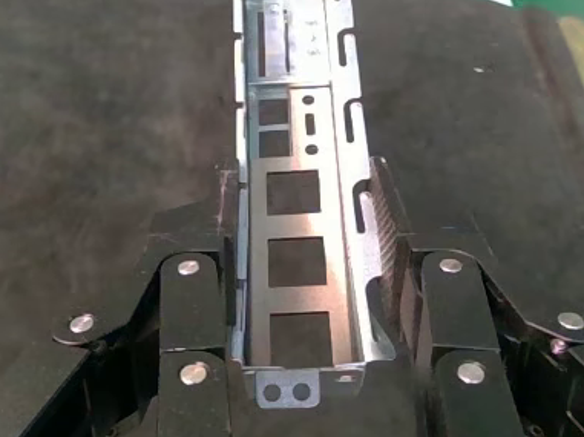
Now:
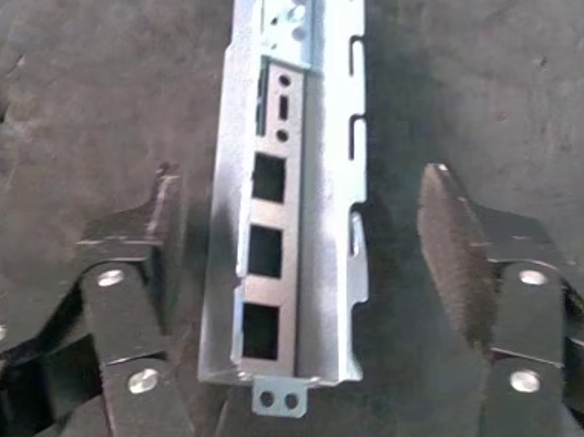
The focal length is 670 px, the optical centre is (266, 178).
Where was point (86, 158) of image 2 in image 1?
[10, 305]
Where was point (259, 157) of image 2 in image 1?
moved
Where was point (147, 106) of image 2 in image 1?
[65, 244]
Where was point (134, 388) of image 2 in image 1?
on the gripper
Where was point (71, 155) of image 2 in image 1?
out of view
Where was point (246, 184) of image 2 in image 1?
moved
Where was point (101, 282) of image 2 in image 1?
on the gripper
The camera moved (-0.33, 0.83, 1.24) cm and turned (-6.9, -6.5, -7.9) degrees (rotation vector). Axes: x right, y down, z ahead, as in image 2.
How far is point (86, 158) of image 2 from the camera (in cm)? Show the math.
Match in image 1: (10, 305)
Lens distortion: small
Corrected for the turn = (10, 305) rotated by (6.9, 6.5, 7.9) degrees = (88, 191)
Disparity in y = 191 − 158 = 33 px
Pixels from centre = 191 − 178 = 13 px
Depth = (focal length × move down − pixels from centre × move ahead) / disparity = (670 × 0.83 − 13 × 1.24) / 33 = (556.1 − 16.12) / 33 = 539.98 / 33 = 16.4 cm
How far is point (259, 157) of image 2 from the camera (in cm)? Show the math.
Match in image 1: it moved, so can't triangulate
Estimated depth ≈ 17.3 cm
